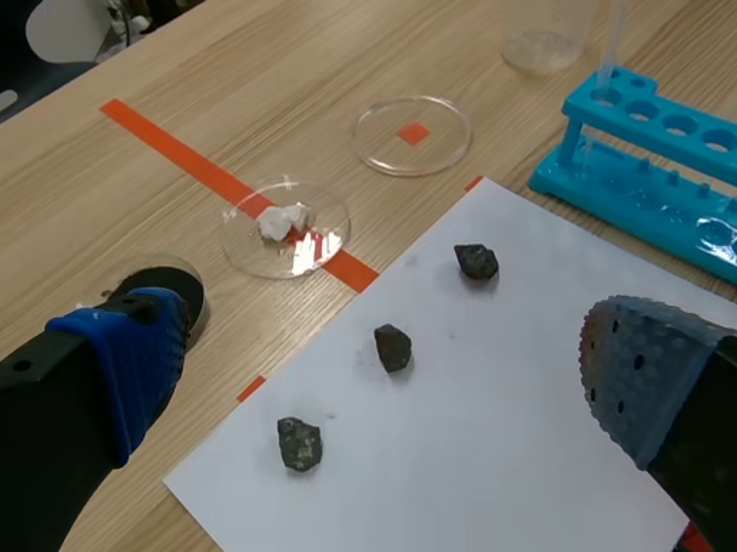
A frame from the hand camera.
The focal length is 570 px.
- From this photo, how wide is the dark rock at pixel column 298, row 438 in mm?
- 22 millimetres
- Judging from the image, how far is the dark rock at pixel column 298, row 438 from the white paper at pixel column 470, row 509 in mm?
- 93 millimetres
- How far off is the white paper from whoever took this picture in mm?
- 280 millimetres
